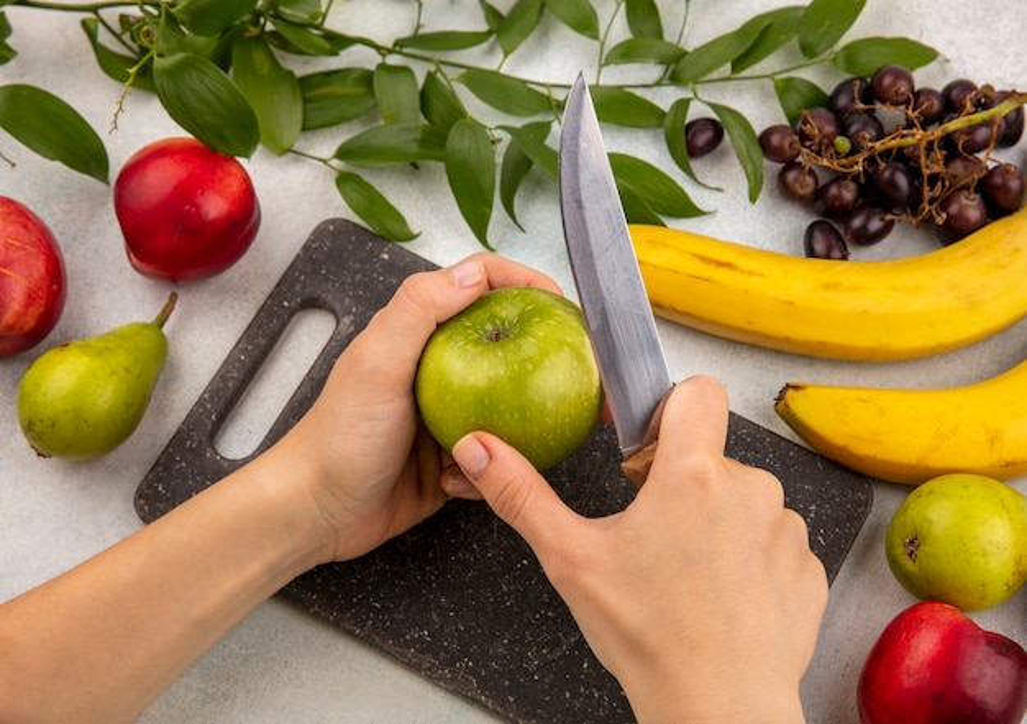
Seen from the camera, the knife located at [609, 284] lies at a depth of 67.2 cm.
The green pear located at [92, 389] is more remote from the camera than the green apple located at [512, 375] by 11.5 cm.
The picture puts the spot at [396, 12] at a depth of 89.2 cm.
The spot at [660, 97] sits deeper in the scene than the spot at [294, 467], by 14.5 cm.
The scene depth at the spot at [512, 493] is 65.3 cm.
